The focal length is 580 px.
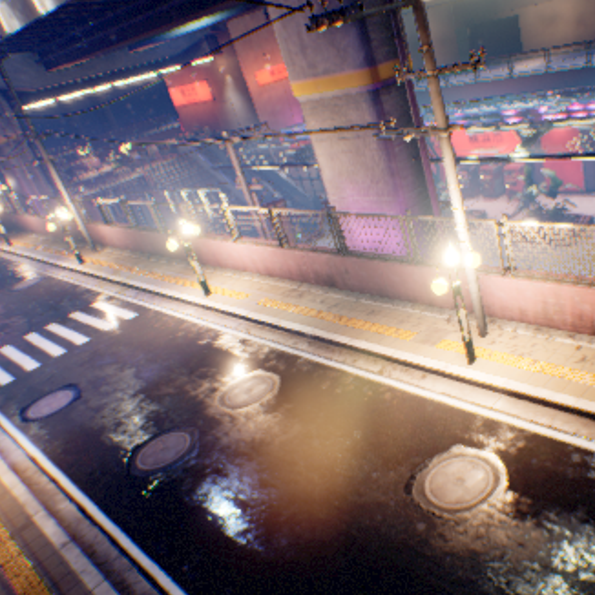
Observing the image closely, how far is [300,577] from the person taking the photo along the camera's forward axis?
7.88 m

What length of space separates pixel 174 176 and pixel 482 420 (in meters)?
42.2

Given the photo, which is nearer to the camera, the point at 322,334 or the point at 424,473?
the point at 424,473

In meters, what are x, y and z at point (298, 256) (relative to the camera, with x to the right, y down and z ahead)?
(0.16, -1.11, 16.60)

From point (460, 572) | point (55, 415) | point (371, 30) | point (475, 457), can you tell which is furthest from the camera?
point (55, 415)

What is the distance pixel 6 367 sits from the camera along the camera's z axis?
18.9m

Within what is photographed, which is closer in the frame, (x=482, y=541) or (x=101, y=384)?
(x=482, y=541)

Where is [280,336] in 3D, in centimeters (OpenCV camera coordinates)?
(-31, 101, 1488)

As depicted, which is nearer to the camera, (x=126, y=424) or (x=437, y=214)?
(x=126, y=424)

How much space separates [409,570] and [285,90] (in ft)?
152

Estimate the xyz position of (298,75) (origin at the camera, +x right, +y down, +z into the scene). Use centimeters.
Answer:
(17, -565, 1554)

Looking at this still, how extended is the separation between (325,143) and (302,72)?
1.83m

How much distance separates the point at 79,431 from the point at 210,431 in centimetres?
352

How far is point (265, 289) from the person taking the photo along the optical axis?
695 inches

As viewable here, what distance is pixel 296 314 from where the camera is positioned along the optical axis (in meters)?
15.3

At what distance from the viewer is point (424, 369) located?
11.2m

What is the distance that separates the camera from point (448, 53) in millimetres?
60209

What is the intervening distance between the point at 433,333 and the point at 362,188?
5233mm

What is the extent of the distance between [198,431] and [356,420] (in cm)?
341

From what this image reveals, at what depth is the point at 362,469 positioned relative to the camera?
9376 mm

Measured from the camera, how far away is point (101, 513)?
425 inches

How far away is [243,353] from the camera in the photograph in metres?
14.7

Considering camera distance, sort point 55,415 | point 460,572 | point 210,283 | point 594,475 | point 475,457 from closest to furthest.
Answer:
point 460,572 → point 594,475 → point 475,457 → point 55,415 → point 210,283
